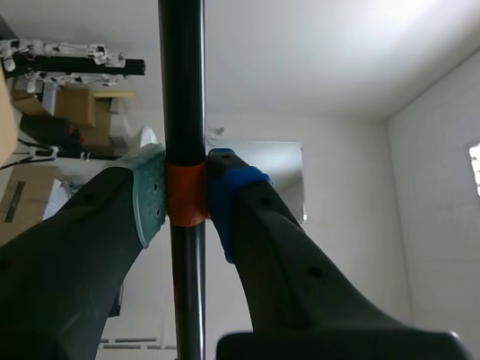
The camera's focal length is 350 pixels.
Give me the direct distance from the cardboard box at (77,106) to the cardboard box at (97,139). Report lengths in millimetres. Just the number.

283

